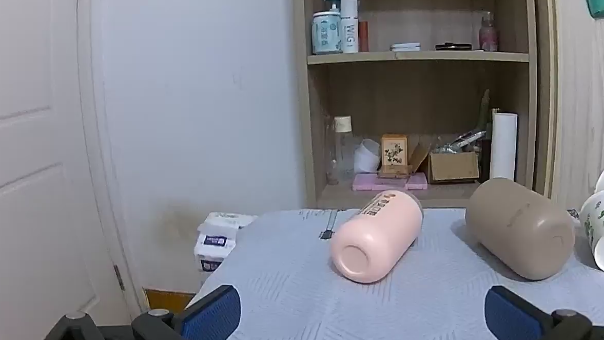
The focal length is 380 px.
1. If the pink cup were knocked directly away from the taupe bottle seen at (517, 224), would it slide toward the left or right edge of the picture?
Left
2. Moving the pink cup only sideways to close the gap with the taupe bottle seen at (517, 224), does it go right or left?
Right
